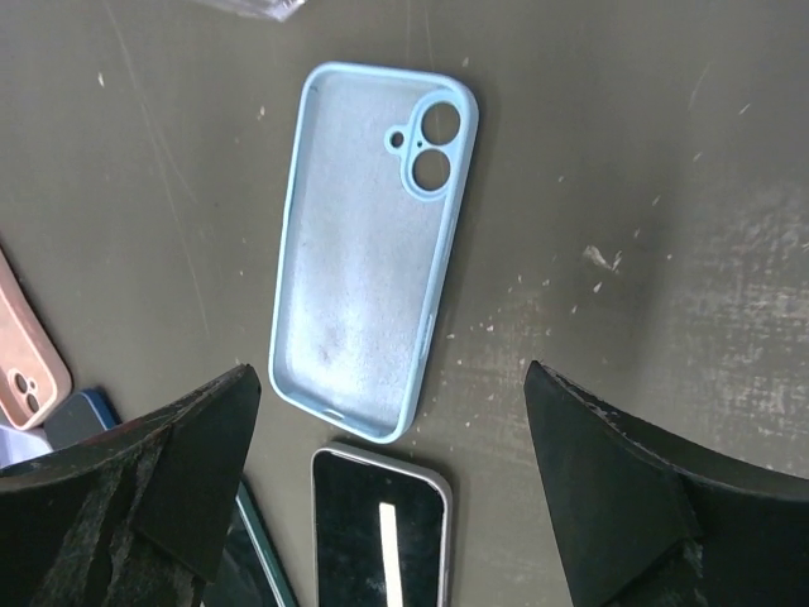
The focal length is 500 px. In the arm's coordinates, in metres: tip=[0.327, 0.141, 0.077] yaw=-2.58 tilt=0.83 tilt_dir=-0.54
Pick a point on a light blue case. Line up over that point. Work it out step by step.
Light blue case: pixel (367, 239)
Going straight down, the gripper lands at: (461, 336)
Offset right in the image ~ -0.042 m
Offset up in the image ~ 0.038 m
Image right, in the arm's axes = (cos(yaw), sin(yaw)) = (cos(-2.58), sin(-2.58)) = (-0.846, -0.533)
Image up, in the arm's axes = (-sin(yaw), cos(yaw)) = (0.533, -0.846)
Move = offset right * image right + offset up * image up = -0.042 * (-0.846, -0.533) + 0.038 * (0.533, -0.846) = (0.056, -0.010) m
New position = tip + move = (0.327, 0.141) + (0.056, -0.010) = (0.383, 0.131) m
Distance to move = sqrt(0.056**2 + (-0.010)**2) = 0.057 m
Lined up before the move (within 0.02 m)? 0.057 >= 0.02, so no
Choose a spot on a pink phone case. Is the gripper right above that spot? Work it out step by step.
Pink phone case: pixel (34, 378)
Going straight down, the gripper lands at: (461, 336)
Offset right in the image ~ -0.315 m
Offset up in the image ~ -0.063 m
Image right, in the arm's axes = (cos(yaw), sin(yaw)) = (cos(-2.58), sin(-2.58)) = (-0.846, -0.533)
Image up, in the arm's axes = (-sin(yaw), cos(yaw)) = (0.533, -0.846)
Move = offset right * image right + offset up * image up = -0.315 * (-0.846, -0.533) + (-0.063) * (0.533, -0.846) = (0.233, 0.221) m
New position = tip + move = (0.327, 0.141) + (0.233, 0.221) = (0.560, 0.362) m
Distance to move = sqrt(0.233**2 + 0.221**2) = 0.321 m
Lined up (within 0.02 m)? 0.321 >= 0.02, so no
